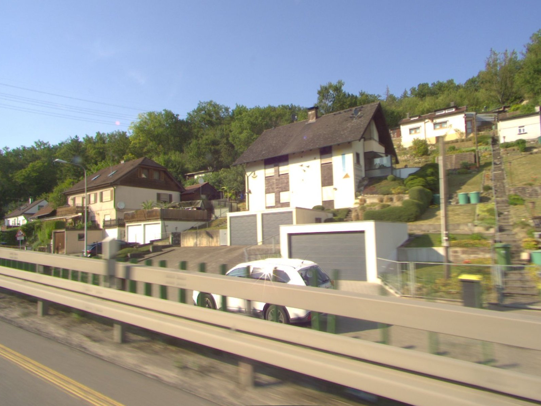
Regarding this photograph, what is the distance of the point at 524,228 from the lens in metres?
17.9

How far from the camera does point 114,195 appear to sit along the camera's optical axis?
3915cm

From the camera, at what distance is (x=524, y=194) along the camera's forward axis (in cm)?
2525

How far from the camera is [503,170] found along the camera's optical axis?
107ft

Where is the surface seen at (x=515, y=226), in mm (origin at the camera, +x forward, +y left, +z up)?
(18288, -13873, -1298)

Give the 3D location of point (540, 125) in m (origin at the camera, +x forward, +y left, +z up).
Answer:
(39.57, -33.02, 9.10)

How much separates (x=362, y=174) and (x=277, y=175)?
27.3 ft

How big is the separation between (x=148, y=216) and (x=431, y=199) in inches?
1015

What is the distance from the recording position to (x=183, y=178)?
2592 inches

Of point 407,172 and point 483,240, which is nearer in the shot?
point 483,240

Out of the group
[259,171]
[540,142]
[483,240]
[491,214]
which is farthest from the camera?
[540,142]

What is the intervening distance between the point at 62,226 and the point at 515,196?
44.9 metres

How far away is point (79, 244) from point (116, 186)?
7.31 metres

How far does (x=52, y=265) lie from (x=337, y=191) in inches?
1028

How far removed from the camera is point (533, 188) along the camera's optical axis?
81.9 feet

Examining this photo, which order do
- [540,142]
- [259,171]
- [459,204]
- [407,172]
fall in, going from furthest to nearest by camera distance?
[540,142]
[259,171]
[407,172]
[459,204]

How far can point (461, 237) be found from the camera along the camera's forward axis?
715 inches

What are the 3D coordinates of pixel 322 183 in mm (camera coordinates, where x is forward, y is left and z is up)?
(30145, -4776, 1668)

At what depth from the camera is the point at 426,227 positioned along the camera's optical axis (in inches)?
806

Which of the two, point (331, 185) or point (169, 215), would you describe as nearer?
point (331, 185)

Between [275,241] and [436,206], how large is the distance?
15.5 metres

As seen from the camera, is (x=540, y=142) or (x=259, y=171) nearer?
(x=259, y=171)

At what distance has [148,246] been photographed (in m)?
28.7
